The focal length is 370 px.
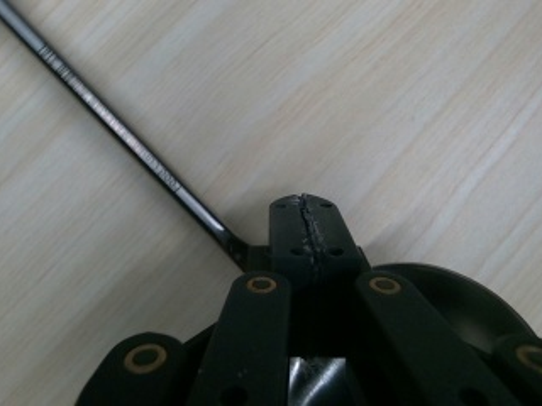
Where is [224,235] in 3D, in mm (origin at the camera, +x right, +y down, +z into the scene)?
(-15, 11, 117)

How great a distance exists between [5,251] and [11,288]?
0.038 feet

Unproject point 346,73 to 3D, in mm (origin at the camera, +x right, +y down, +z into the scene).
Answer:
(26, -44, 125)

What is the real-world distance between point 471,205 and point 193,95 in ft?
0.334

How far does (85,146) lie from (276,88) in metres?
0.064

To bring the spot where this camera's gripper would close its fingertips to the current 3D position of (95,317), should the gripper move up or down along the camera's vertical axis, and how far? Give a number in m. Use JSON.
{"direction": "down", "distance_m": 0.029}

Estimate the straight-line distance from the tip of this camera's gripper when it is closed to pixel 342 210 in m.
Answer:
0.019

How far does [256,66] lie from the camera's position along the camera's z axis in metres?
0.122

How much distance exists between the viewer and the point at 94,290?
115mm

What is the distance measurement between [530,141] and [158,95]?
13.0cm

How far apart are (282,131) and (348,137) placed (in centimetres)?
2.3

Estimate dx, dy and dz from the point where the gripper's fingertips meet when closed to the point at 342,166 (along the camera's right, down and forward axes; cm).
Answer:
(1.6, -2.0, 1.0)

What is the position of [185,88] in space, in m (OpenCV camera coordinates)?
(-0.028, -0.037, 0.119)

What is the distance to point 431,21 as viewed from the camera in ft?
0.421

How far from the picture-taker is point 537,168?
0.131 metres

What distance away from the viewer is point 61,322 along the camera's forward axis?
0.114 meters

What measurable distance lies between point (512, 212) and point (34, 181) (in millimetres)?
160

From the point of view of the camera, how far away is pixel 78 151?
0.380 feet

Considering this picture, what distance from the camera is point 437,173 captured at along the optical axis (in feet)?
0.417

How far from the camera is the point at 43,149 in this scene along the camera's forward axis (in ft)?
0.376

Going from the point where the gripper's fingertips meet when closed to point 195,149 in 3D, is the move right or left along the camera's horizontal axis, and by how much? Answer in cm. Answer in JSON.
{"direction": "left", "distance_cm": 3.3}

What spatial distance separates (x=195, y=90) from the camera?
0.120 m
